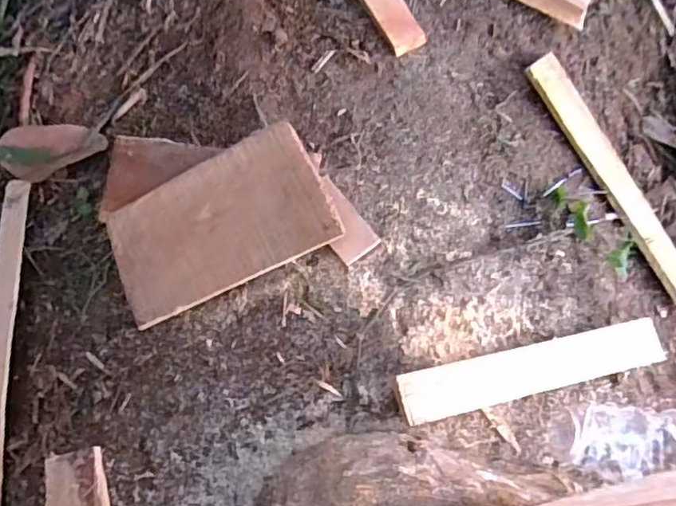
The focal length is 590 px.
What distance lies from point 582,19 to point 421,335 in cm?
36.6

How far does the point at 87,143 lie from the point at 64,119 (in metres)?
0.042

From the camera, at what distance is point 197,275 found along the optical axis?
1.588 feet

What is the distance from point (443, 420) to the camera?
45.1 centimetres

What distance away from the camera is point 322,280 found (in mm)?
485

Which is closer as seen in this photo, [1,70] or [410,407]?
[410,407]

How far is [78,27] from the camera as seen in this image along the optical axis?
1.892 feet

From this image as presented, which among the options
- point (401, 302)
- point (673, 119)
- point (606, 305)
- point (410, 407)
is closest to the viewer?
point (410, 407)

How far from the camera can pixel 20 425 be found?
50.2 centimetres

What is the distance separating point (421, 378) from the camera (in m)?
0.446

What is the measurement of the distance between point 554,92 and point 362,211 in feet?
0.735

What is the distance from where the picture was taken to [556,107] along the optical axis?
0.550 meters

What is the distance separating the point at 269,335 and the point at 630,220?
367 millimetres

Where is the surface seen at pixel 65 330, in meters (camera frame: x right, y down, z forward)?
(-0.237, 0.068, 0.522)

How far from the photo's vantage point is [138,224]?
499 millimetres

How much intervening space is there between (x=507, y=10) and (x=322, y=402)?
41.8 cm

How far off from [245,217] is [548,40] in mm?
357

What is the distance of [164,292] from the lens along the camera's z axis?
0.487m

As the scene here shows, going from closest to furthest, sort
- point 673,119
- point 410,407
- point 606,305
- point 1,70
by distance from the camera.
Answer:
point 410,407 < point 606,305 < point 1,70 < point 673,119

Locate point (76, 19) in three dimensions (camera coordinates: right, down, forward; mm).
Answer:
(-252, -225, 579)

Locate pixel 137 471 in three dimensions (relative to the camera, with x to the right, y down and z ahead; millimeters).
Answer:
(-155, 169, 460)

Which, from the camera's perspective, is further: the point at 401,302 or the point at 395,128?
the point at 395,128

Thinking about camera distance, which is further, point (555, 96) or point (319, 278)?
point (555, 96)
